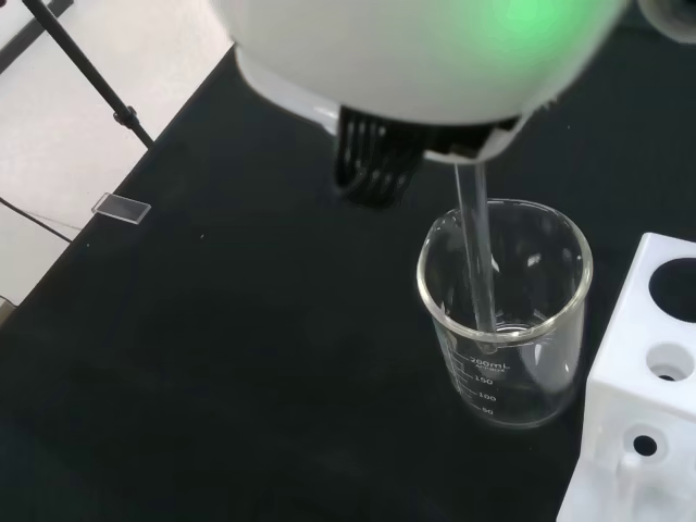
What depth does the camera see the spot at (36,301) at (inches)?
The spot at (36,301) is at a depth of 17.8 inches.
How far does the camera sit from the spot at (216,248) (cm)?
The spot at (216,248) appears at a camera distance of 44.1 centimeters.
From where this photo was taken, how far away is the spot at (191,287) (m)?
The spot at (191,287) appears at a camera distance of 0.426 meters.
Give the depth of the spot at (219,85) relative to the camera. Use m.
Seen from the camera, the spot at (219,85) lies at a depth of 0.548 meters.
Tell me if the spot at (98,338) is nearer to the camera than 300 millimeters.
nope
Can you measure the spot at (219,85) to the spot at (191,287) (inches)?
The spot at (219,85) and the spot at (191,287) sit about 8.0 inches from each other.
